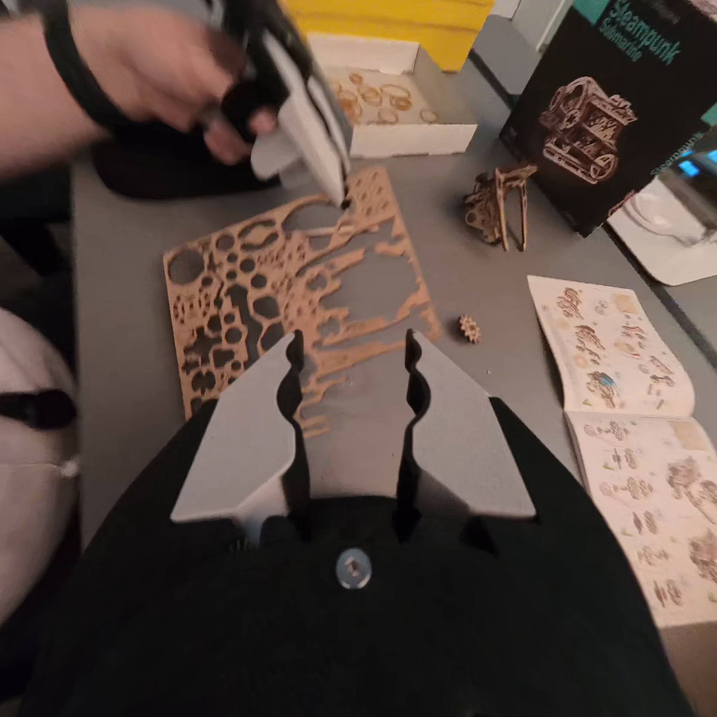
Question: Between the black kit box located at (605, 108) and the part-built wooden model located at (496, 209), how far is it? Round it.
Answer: Between the part-built wooden model located at (496, 209) and the black kit box located at (605, 108), the distance is 16 cm.

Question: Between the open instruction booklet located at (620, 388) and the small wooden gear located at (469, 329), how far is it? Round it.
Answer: Between the small wooden gear located at (469, 329) and the open instruction booklet located at (620, 388), the distance is 15 cm.

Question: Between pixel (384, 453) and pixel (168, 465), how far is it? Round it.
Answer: Between pixel (168, 465) and pixel (384, 453), the distance is 18 cm.

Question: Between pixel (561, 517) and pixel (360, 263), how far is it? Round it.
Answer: Between pixel (360, 263) and pixel (561, 517), the distance is 27 cm.

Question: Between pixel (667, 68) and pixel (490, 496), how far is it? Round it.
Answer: Between pixel (490, 496) and pixel (667, 68), the distance is 43 cm.

